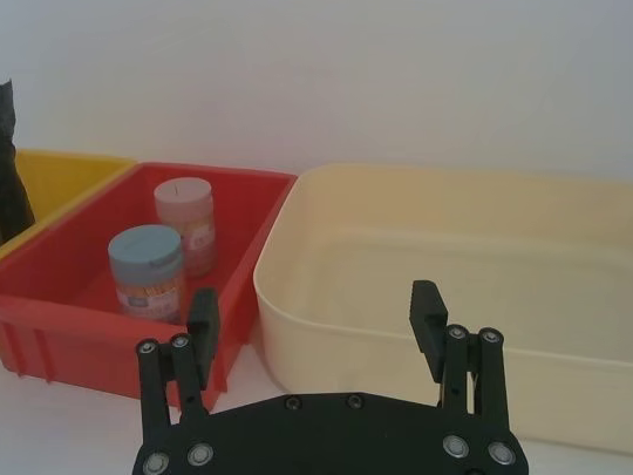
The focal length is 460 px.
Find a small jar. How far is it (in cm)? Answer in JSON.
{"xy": [145, 255], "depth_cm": 29.4}
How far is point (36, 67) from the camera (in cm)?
51.3
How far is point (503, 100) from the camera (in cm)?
41.6
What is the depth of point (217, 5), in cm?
44.8
